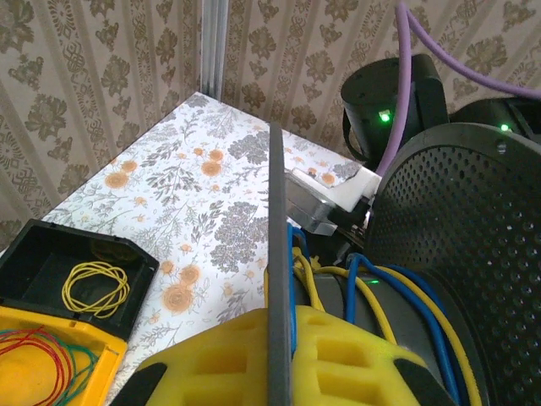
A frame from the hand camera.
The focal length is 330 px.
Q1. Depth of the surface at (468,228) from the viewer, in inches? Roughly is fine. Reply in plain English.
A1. The surface at (468,228) sits about 4 inches away.

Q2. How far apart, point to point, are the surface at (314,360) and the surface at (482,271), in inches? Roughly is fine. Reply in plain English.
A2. Straight line: 3 inches.

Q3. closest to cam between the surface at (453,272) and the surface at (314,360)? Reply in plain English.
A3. The surface at (314,360) is nearer.

